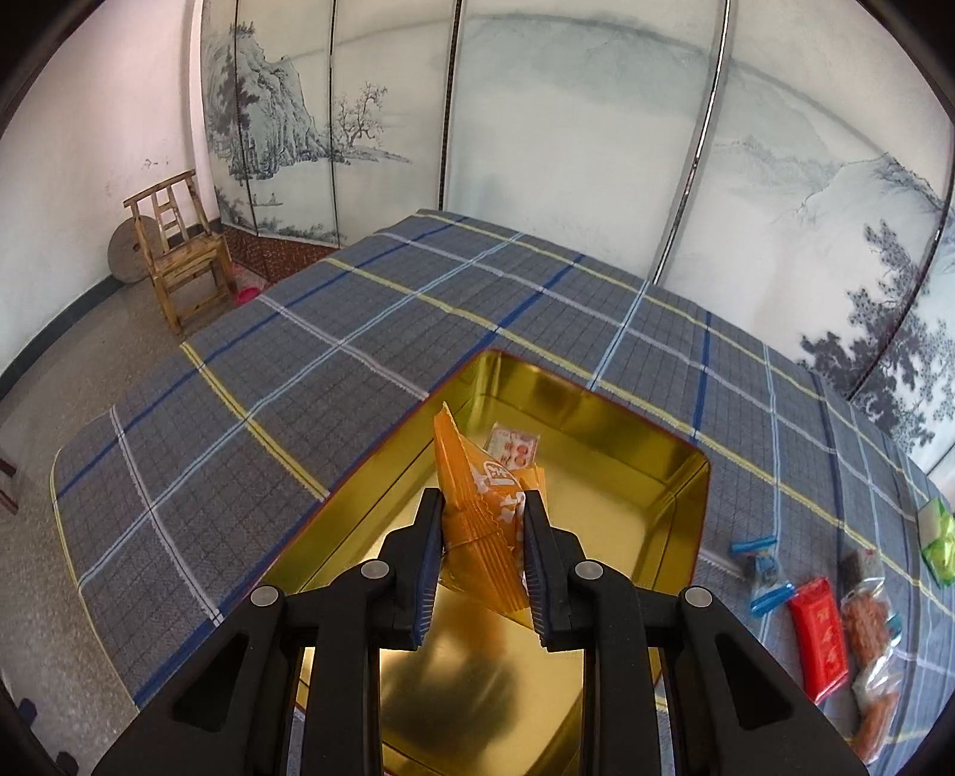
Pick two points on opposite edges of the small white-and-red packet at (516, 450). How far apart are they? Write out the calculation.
Real span ≈ 3.1 cm
Edge pixels: (487, 441), (535, 456)
Apparent span = √((535 − 487)² + (456 − 441)²) = 50 px
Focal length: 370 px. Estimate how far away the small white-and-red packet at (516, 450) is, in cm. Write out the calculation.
Depth = focal length × real span ÷ apparent span = 370 × 3.1 ÷ 50 = 22.9 cm
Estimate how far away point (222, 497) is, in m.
0.20
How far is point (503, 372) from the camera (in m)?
0.26
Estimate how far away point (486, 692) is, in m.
0.15
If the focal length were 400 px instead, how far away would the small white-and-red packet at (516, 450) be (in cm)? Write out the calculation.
Depth = focal length × real span ÷ apparent span = 400 × 3.1 ÷ 50 = 24.8 cm
